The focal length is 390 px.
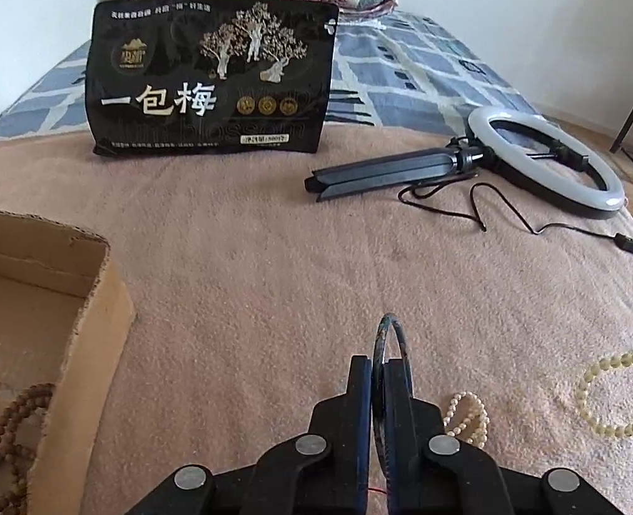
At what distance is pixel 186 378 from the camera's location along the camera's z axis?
21.0 centimetres

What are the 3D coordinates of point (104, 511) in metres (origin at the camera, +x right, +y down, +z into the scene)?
(-0.118, 0.129, 0.147)

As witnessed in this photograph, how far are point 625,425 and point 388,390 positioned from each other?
0.25m

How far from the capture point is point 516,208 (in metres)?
0.37

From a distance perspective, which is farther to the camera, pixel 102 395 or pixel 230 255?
pixel 230 255

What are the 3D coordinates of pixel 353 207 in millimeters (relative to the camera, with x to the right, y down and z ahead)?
(32, -44, 333)

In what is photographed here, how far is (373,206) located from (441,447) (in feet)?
0.91

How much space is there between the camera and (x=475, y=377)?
0.750 feet

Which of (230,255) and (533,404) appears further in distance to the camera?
(230,255)

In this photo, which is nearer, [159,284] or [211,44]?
[159,284]

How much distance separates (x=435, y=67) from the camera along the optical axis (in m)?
0.73

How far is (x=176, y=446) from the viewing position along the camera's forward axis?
18.1cm

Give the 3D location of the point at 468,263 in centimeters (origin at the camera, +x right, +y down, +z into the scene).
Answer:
(12.5, 0.5, 30.2)

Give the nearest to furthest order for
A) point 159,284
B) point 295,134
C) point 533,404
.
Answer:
point 533,404
point 159,284
point 295,134

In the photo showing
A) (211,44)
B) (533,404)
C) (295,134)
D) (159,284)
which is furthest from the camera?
(295,134)

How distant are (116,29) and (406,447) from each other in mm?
381

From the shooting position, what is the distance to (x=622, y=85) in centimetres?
137.7

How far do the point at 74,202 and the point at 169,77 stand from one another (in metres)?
0.14

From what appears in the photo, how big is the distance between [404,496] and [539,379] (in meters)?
0.22

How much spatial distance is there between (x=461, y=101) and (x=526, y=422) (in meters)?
0.56

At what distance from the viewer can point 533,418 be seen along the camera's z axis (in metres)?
0.21

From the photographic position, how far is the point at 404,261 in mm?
295

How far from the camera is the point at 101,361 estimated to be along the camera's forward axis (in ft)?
0.59
